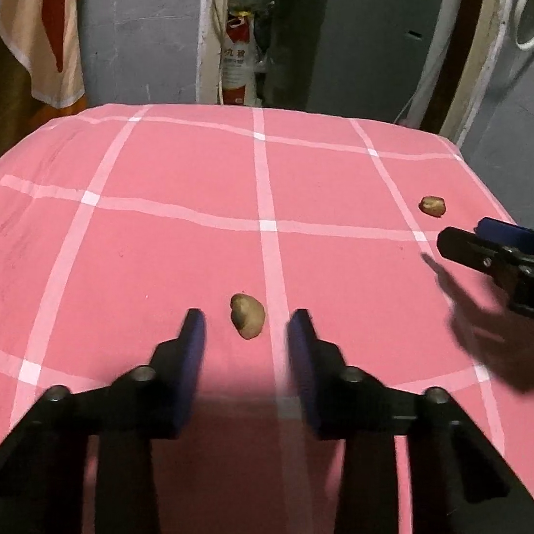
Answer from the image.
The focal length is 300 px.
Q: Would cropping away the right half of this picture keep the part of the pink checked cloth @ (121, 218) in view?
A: yes
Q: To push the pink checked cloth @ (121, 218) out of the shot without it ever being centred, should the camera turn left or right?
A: right
